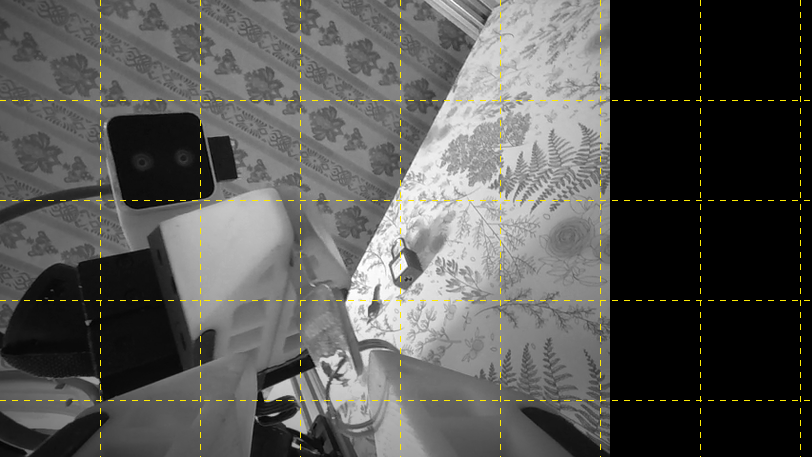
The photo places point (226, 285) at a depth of 4 inches.
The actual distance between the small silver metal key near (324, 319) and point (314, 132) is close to 25 inches.
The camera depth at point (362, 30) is 27 inches.
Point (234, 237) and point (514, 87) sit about 21 inches from each other.
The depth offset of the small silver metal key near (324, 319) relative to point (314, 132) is -24 inches.
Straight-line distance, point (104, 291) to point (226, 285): 3 inches.
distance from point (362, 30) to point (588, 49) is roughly 15 inches
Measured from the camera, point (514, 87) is 19 inches away.
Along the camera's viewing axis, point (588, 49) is 16 inches out.
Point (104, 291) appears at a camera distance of 5 inches.
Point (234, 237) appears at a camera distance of 4 inches.
